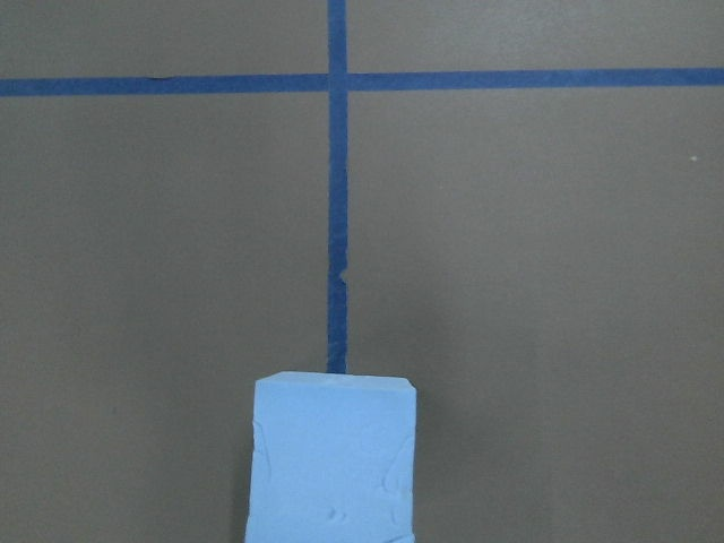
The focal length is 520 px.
- What's the distance from my viewpoint to the surface at (697, 304)?
- Roughly 25 cm
- what is distance of the surface at (155, 298) to the camera
- Roughly 26 cm
- What's the distance from my viewpoint to the surface at (602, 519)?
- Roughly 24 cm
